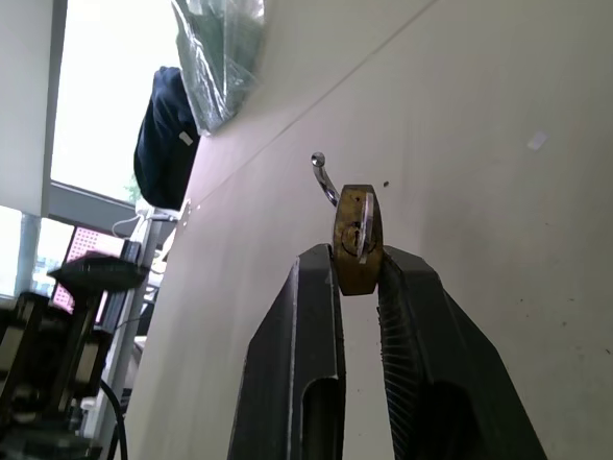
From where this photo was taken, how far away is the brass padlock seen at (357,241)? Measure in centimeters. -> 9.3
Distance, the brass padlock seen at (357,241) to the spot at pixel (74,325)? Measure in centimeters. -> 18.4
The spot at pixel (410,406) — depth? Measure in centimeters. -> 6.4
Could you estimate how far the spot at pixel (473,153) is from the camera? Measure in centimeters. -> 13.8
